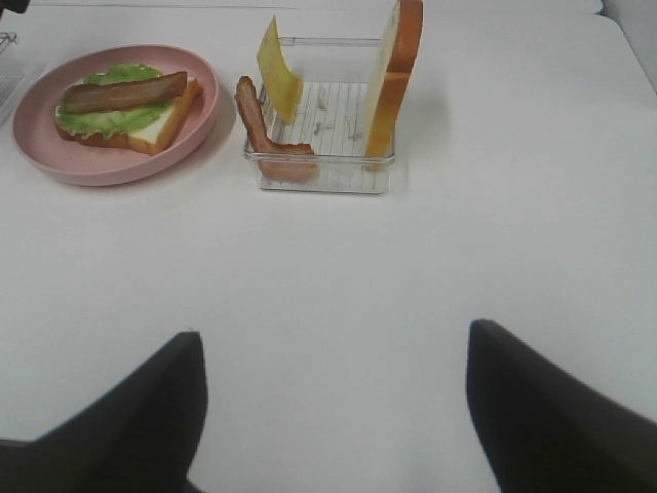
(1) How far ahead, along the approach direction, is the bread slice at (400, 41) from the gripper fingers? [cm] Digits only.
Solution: 32.4
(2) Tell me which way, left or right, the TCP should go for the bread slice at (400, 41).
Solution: right
